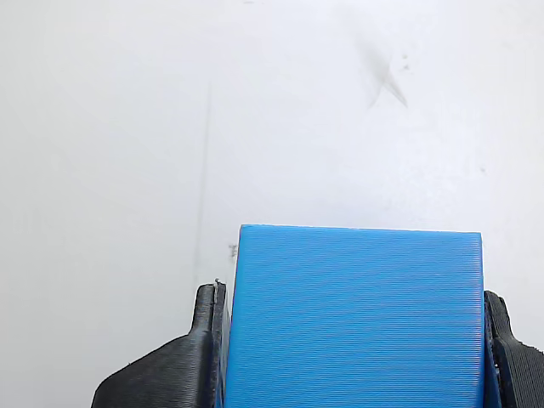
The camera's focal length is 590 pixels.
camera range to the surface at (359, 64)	19 cm
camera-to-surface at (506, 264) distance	16 cm
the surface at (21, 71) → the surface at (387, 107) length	14 cm
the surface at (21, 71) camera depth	20 cm
